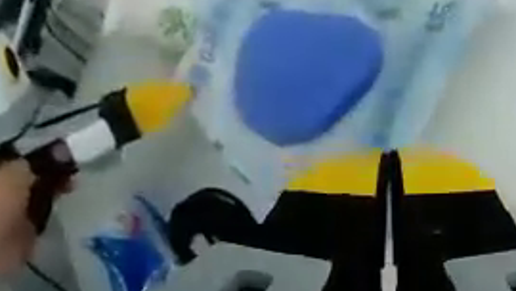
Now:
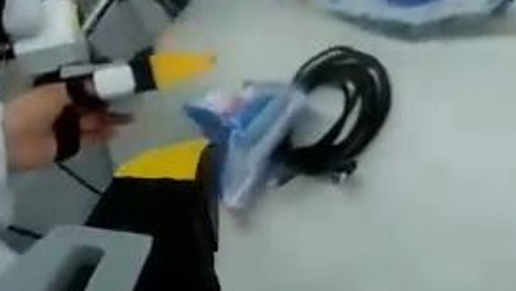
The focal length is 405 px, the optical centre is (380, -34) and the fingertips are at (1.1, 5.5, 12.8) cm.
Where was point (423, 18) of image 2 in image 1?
[292, 164]
